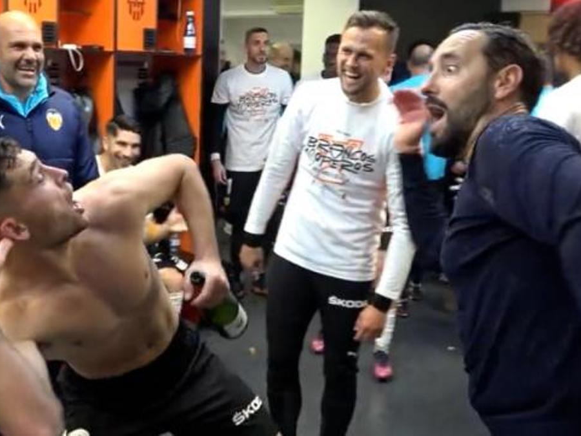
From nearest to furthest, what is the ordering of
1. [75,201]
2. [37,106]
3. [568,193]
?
[568,193]
[75,201]
[37,106]

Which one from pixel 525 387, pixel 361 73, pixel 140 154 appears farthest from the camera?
pixel 140 154

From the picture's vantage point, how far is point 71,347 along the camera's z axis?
2.08m

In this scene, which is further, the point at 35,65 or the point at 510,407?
the point at 35,65

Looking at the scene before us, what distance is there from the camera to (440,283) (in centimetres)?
586

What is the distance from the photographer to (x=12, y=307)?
1930 mm

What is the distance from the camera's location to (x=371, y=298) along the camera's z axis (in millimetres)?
2776

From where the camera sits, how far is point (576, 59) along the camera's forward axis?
8.58ft

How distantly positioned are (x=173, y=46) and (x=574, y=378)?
4460 mm

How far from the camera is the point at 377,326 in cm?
269

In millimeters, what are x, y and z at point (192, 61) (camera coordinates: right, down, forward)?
(-627, -994, 5413)

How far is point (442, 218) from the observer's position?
2050mm

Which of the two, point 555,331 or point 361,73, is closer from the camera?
point 555,331

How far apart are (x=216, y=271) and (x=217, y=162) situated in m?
3.34

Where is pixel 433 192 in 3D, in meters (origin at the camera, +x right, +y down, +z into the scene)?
(0.34, -0.06, 2.04)

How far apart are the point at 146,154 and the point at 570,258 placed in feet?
14.0

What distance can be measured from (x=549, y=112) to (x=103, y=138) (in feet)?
8.03

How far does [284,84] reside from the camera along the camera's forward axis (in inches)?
218

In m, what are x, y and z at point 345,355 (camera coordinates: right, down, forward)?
(0.18, 0.46, 2.84)

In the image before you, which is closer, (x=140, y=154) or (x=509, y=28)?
(x=509, y=28)

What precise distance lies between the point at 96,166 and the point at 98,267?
148cm

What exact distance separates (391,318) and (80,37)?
236 cm

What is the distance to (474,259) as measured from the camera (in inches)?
58.2
